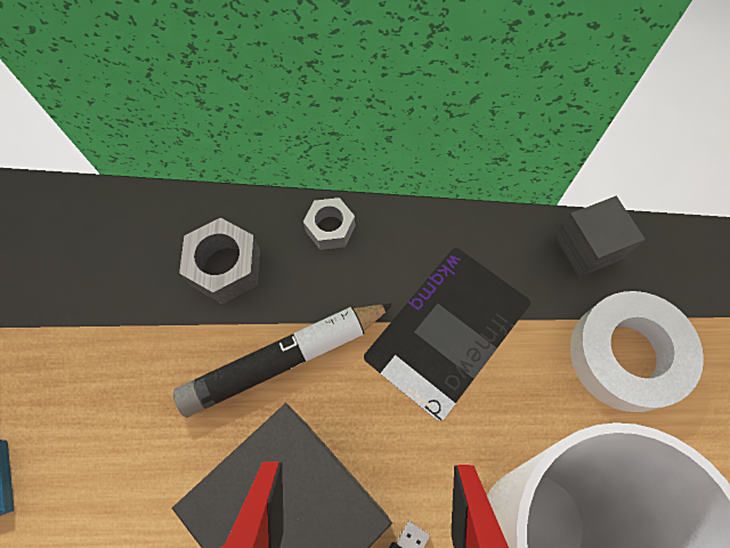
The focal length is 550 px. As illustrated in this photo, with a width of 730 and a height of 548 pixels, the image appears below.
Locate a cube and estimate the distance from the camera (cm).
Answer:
[598, 235], 29.3 cm

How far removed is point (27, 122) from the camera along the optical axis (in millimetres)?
1210

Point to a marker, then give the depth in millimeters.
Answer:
(275, 359), 283 millimeters

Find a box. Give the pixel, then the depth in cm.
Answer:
[308, 491], 21.1 cm

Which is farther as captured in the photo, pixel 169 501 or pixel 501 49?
pixel 501 49

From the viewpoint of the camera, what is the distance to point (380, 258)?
0.320 meters

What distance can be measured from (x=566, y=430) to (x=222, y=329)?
191mm

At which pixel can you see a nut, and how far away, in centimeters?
(209, 246), 31.3 centimeters

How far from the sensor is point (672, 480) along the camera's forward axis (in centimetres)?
18.9

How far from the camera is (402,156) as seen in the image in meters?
0.850

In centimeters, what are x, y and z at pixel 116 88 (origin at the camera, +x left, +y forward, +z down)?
(34.0, 75.2, -25.4)

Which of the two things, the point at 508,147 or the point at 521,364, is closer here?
the point at 521,364

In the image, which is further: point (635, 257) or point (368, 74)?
point (368, 74)

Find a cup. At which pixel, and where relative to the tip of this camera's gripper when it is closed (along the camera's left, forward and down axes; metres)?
(614,493), offset (-0.104, 0.065, 0.025)

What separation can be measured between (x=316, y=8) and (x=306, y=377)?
45.8 cm

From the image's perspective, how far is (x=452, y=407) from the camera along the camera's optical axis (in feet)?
0.946

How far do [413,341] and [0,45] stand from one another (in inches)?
27.64

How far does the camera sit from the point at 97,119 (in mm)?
823

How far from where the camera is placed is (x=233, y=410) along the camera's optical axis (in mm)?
289

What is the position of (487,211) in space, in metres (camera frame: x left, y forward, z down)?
(-0.074, 0.331, -0.037)

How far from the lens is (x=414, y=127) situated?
0.778 meters

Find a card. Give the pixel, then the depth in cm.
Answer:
[446, 332], 30.3 cm

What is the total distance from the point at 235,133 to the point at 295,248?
562 mm
